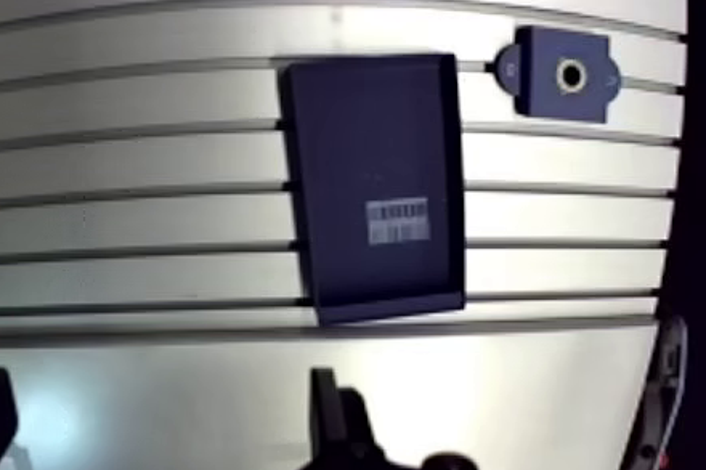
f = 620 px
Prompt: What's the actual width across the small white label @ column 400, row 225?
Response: 1.4 in

